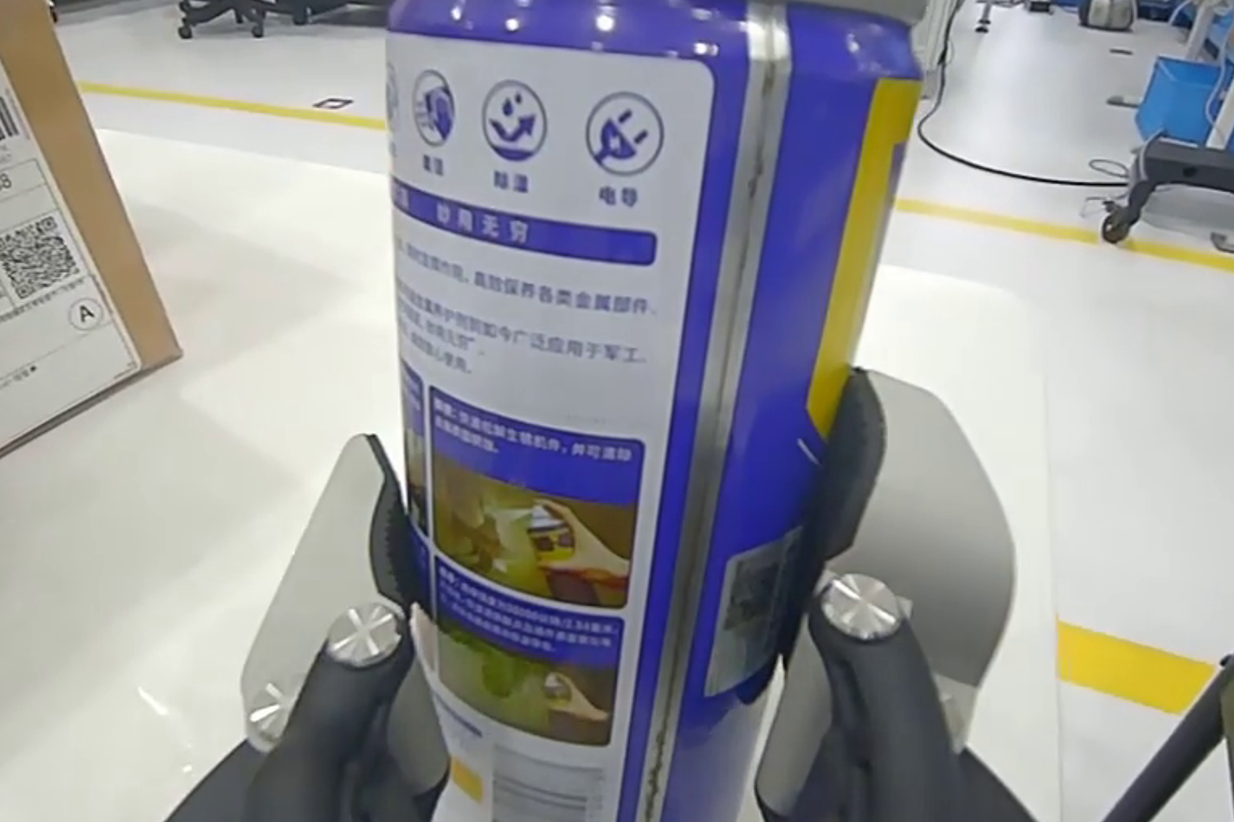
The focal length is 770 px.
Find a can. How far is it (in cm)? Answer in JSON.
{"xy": [651, 95], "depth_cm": 6.9}
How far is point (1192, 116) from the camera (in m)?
3.062
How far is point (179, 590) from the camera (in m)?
0.240
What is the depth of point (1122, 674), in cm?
100.2
